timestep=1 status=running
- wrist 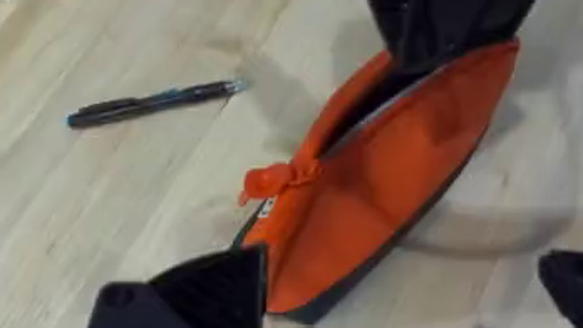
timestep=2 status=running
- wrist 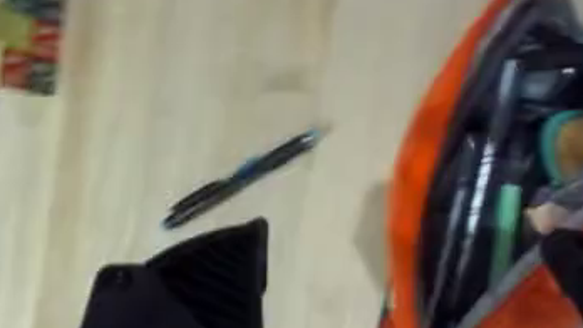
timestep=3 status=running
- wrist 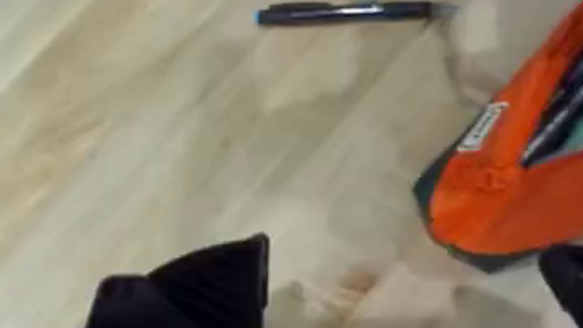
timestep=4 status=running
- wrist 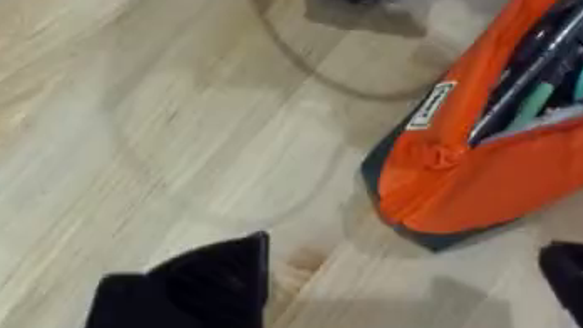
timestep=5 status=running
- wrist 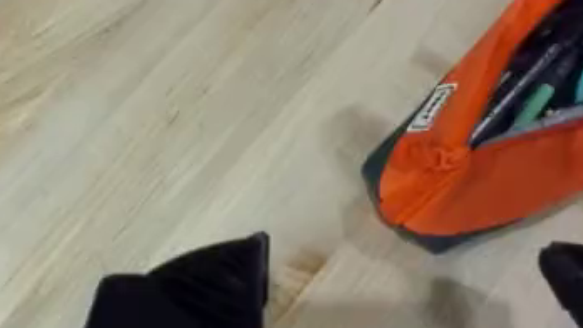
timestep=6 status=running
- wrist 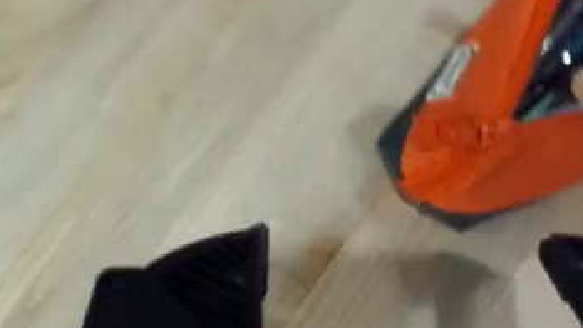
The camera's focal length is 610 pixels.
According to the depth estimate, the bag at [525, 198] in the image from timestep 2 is 12.9 in from the camera.
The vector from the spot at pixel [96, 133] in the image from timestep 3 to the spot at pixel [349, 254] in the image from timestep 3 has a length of 8.3 in.
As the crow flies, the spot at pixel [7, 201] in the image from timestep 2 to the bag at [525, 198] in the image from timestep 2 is 16.5 in.
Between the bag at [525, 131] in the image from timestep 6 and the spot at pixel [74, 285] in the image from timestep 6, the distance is 10.5 in.
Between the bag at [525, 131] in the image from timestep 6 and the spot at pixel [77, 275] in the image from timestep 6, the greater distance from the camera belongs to the spot at pixel [77, 275] in the image from timestep 6.
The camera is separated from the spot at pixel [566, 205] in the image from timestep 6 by 14.8 in.
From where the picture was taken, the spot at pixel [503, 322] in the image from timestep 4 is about 15.1 in away.
